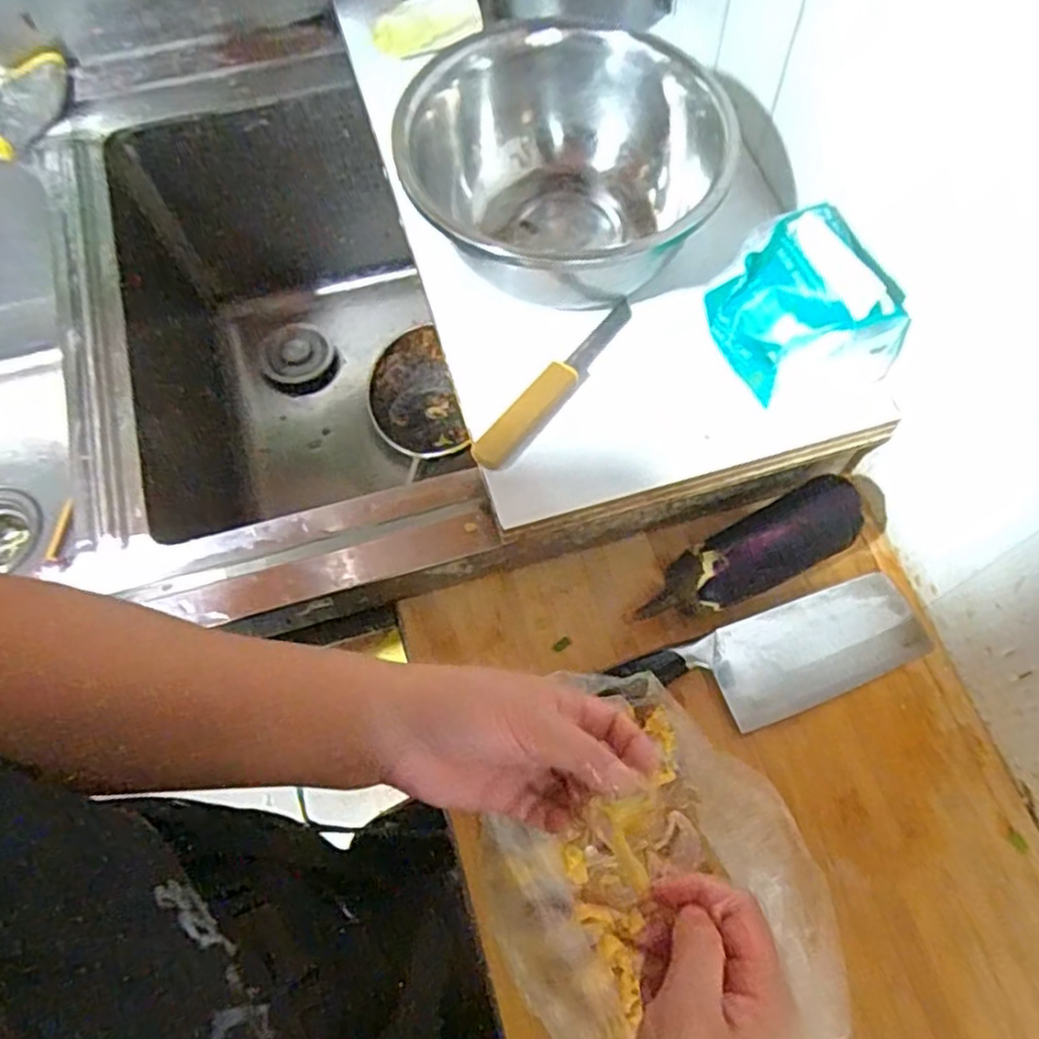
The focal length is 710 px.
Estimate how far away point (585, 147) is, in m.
0.473
